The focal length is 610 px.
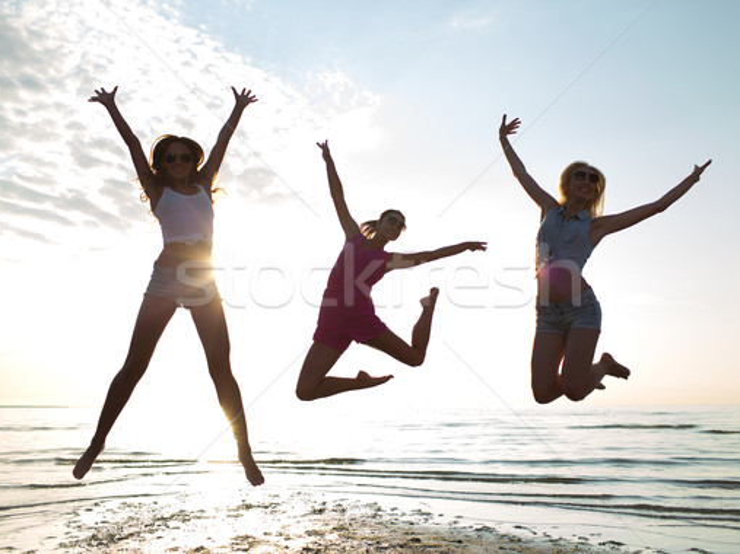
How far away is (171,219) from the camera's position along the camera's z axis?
504 centimetres

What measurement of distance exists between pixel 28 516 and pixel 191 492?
2.71 meters

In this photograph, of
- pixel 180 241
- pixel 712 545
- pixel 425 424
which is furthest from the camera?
pixel 425 424

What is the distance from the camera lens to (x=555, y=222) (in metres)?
6.28

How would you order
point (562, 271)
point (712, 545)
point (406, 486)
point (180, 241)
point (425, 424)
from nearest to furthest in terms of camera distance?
point (180, 241), point (562, 271), point (712, 545), point (406, 486), point (425, 424)

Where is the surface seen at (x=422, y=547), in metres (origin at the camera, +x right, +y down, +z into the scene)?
(0.59, 3.02, 6.83)

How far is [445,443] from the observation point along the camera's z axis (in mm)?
21061

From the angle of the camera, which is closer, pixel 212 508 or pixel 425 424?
pixel 212 508

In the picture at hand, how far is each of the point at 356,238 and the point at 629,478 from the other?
10.0 metres

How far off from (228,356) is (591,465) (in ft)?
43.0

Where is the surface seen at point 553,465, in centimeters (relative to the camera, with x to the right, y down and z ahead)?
(465, 478, 1544)

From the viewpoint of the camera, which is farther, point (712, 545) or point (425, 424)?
point (425, 424)

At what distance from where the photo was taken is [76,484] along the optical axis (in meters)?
12.1

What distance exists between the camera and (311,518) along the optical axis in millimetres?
8433

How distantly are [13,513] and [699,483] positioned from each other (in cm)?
1286

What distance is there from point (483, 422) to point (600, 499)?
23.8 meters

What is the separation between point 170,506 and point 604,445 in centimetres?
1590

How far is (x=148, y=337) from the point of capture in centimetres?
491

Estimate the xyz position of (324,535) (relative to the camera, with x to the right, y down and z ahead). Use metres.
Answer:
(-0.54, 3.10, 7.34)

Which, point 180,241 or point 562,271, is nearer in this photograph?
point 180,241

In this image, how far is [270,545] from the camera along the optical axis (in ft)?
22.6

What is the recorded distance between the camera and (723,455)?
18051 millimetres

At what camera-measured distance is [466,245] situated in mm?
6705
